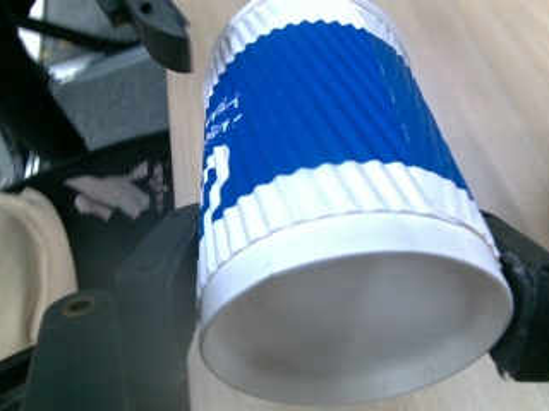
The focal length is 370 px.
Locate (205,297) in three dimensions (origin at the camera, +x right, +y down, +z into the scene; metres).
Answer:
(-0.012, 0.015, 0.063)

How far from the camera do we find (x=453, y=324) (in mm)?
72

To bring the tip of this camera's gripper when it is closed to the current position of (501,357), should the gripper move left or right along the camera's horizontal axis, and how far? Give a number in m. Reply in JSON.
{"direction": "right", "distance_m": 0.032}

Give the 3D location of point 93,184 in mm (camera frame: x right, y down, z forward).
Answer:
(-162, -19, 343)

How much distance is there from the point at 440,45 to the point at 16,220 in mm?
325

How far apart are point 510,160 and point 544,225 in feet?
0.117

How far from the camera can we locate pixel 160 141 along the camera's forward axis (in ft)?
1.155

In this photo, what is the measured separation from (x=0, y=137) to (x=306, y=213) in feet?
4.141

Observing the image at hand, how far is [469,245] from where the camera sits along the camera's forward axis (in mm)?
59

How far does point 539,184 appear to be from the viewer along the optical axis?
0.559 ft

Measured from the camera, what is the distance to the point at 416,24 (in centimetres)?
22.5

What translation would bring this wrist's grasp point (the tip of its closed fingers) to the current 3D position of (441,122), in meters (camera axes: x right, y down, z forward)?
(0.075, -0.051, 0.083)

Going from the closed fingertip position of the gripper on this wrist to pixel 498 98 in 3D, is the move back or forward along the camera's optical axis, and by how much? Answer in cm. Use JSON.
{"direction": "forward", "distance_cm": 8.1}

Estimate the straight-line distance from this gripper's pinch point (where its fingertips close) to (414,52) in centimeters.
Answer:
15.9

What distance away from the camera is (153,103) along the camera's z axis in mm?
1073

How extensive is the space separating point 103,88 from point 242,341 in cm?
125.3

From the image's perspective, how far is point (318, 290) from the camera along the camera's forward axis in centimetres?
6.3

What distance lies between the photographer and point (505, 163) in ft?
0.584

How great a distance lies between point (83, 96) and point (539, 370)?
1.307 metres

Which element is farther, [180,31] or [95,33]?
[95,33]

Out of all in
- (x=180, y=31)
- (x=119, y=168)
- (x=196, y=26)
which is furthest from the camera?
(x=119, y=168)

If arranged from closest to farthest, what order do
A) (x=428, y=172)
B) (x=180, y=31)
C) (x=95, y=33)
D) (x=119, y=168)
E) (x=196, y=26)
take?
(x=428, y=172)
(x=180, y=31)
(x=196, y=26)
(x=119, y=168)
(x=95, y=33)

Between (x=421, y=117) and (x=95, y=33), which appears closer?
(x=421, y=117)

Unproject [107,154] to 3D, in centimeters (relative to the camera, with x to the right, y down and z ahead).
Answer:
(-15.8, -4.8, 36.2)

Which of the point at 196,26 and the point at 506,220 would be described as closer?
the point at 506,220

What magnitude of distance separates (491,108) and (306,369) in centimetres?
17.8

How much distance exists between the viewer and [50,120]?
1.374 feet
